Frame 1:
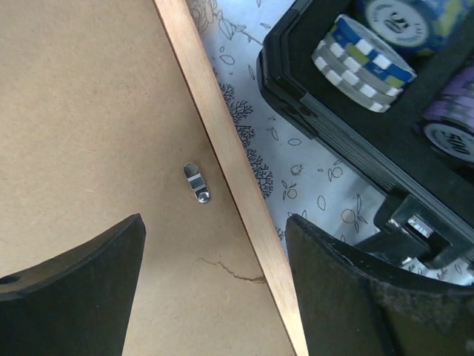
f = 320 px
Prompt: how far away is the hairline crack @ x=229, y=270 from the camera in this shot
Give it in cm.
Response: approx. 19 cm

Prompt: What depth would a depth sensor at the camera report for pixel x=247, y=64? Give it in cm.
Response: approx. 18 cm

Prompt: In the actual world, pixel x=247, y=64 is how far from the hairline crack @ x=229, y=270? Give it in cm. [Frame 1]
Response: approx. 12 cm

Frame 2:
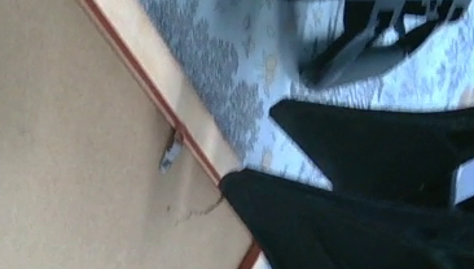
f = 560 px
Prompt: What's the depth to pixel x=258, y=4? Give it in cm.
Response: approx. 30 cm

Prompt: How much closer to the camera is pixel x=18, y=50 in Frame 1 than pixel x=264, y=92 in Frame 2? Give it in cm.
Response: 16 cm

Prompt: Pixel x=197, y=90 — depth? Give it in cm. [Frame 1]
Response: approx. 16 cm

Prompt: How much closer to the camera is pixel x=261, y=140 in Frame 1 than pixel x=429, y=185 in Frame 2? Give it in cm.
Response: 10 cm

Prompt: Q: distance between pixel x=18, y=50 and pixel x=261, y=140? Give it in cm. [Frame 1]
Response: approx. 14 cm

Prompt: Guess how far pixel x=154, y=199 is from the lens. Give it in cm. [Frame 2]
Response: approx. 26 cm

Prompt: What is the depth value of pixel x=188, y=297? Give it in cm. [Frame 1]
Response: approx. 19 cm

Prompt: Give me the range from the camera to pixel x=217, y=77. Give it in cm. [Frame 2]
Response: approx. 29 cm

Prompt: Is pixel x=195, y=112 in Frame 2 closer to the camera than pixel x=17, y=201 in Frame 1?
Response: nope

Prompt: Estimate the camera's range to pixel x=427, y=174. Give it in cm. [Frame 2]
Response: approx. 28 cm

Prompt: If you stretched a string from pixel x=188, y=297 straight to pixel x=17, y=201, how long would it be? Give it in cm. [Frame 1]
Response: approx. 11 cm

